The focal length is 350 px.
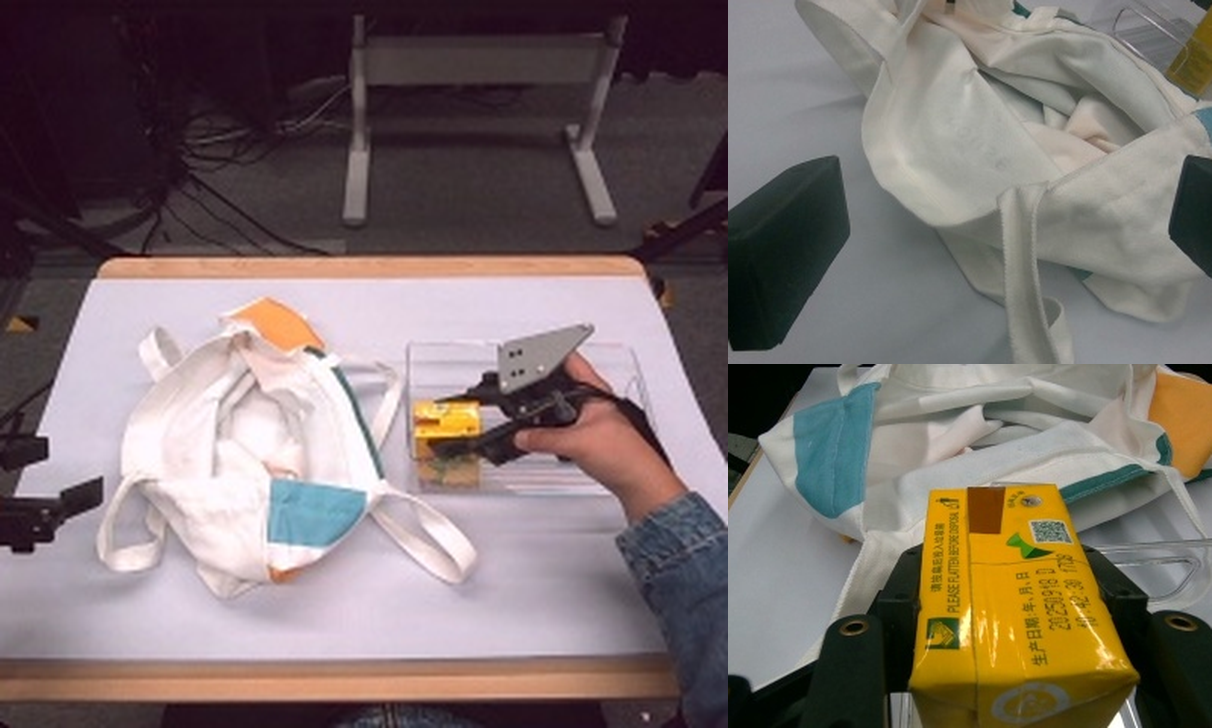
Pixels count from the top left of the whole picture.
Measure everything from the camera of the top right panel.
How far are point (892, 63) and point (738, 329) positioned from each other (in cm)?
18.6

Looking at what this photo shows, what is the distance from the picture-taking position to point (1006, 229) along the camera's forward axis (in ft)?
0.49

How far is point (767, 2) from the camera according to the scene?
348 mm

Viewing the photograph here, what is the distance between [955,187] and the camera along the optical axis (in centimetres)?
21.8

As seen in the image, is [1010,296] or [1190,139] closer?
[1010,296]

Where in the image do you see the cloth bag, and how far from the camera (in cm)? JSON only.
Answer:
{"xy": [1022, 148], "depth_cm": 21.9}

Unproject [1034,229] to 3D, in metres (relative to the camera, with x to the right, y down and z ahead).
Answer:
(0.027, 0.020, 0.144)

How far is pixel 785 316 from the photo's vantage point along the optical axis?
2.61 inches

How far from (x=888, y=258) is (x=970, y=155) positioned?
3.16 inches

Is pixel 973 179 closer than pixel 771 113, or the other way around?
pixel 973 179

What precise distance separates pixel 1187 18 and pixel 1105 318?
20.78 inches

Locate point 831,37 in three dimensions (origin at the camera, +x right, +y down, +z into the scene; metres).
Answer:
(-0.098, -0.102, 0.251)

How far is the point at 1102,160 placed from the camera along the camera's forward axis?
178 mm

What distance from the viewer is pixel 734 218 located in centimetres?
6.2

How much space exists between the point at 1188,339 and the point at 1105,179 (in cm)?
13.4

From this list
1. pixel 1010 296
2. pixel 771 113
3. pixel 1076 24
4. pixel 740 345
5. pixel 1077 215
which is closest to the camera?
pixel 740 345

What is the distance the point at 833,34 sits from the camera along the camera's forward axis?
24.9 cm

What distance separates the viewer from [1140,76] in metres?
0.28
